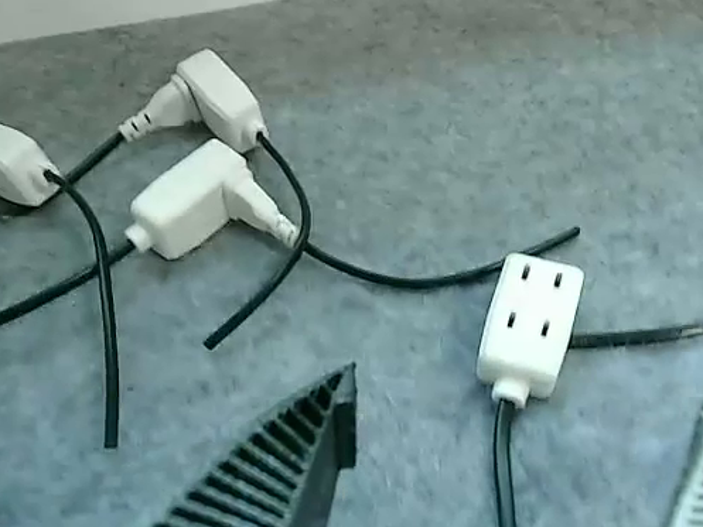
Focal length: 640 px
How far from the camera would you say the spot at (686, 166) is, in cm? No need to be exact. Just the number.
29
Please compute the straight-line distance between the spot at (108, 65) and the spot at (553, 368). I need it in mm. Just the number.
291
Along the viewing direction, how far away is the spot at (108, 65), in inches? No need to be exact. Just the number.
14
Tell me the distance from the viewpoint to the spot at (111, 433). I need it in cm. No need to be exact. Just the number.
22
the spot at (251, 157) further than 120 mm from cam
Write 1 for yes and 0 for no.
1
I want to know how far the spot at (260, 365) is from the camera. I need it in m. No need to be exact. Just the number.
0.24
